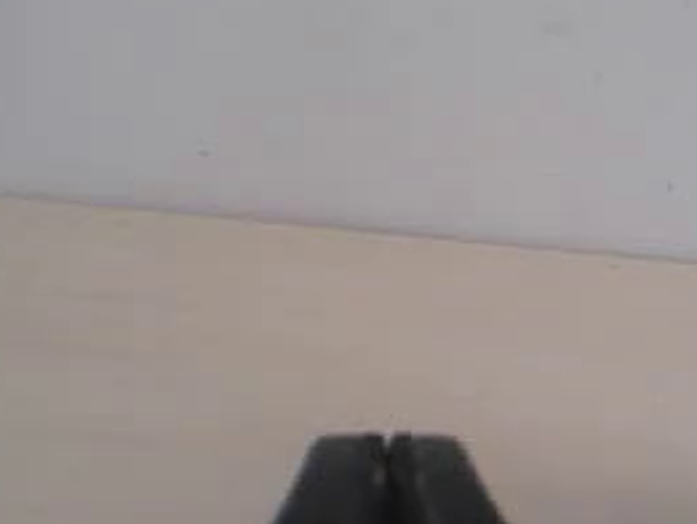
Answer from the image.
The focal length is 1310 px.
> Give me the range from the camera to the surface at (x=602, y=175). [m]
about 0.706m
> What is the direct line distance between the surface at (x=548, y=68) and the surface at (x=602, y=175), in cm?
about 7.1cm
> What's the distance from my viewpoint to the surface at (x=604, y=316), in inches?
about 25.9in
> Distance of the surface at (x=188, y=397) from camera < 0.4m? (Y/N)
N
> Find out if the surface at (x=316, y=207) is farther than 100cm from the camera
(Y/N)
N
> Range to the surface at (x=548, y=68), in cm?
about 67.3cm
